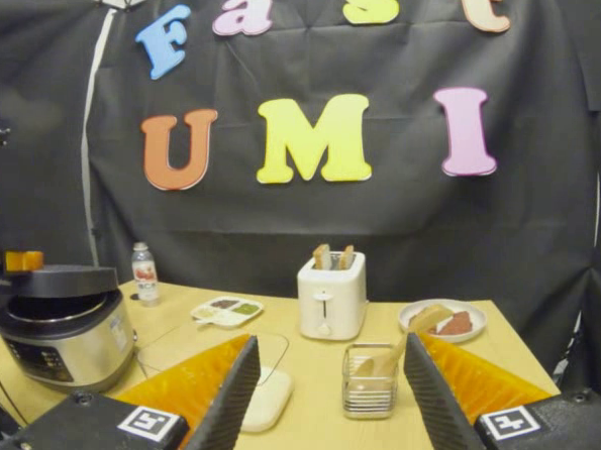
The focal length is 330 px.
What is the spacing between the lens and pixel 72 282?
15.50 inches

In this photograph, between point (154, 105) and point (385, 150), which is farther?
point (154, 105)

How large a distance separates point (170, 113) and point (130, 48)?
1.604 feet

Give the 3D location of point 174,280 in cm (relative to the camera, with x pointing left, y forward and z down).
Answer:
(46.6, 111.8, 23.5)

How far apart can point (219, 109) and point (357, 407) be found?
105.2 cm

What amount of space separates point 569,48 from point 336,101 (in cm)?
89.1

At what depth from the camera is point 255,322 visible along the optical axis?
2.468 ft

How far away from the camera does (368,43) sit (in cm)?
91.5

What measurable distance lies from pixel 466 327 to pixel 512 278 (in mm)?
379

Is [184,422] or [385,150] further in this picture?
[385,150]

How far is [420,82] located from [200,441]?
106.4cm

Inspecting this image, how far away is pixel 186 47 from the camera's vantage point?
1066 mm

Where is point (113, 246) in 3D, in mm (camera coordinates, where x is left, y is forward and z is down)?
(769, 1176, 107)

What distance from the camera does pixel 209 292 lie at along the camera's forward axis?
99.4 centimetres

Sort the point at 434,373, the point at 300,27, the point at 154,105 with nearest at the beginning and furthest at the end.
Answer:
the point at 434,373
the point at 300,27
the point at 154,105

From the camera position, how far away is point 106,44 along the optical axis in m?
1.073

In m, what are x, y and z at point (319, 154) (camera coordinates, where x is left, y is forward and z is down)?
(-0.058, 0.983, -0.246)

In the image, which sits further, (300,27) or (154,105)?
(154,105)

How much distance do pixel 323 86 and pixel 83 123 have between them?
3.322 ft

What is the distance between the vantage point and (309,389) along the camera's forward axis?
1.540 ft

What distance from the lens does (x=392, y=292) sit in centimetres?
94.3

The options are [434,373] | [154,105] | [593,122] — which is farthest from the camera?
[154,105]

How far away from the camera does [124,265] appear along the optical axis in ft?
3.844
